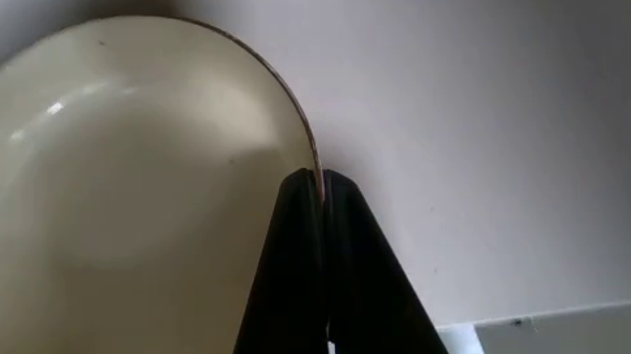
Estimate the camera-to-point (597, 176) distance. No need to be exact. Depth: 157 mm.
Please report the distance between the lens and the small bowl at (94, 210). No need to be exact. 162 mm or so.
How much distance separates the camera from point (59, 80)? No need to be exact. Roughly 159 mm from the viewpoint.
